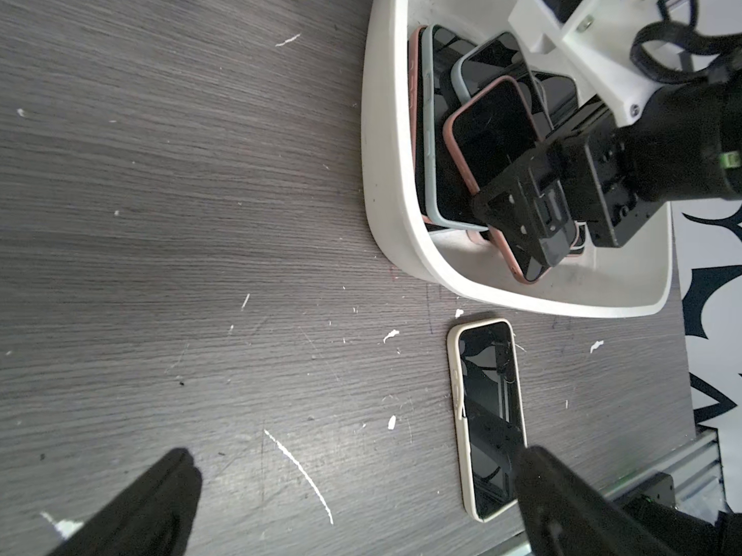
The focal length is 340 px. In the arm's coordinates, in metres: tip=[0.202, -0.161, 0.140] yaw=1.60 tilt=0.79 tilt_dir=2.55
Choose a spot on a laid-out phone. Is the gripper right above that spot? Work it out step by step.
Laid-out phone: at (489, 415)
Going straight down, the gripper lands at: (241, 396)
Error right in the picture ≈ 0.208 m
Error up in the picture ≈ -0.032 m
Picture right, in the arm's axes = (cos(yaw), sin(yaw)) = (cos(1.60), sin(1.60)) = (-0.029, 1.000)
Picture up, in the arm's axes = (-sin(yaw), cos(yaw)) = (-1.000, -0.029)
Move = error right × picture right + error up × picture up = 0.208 × (-0.029, 1.000) + (-0.032) × (-1.000, -0.029) = (0.026, 0.209) m
Target = tip + move = (0.202, -0.161) + (0.026, 0.209) = (0.228, 0.048) m
Length of the move = √(0.026² + 0.209²) = 0.211 m
Lined up (within 0.02 m)? 0.211 ≥ 0.02, so no
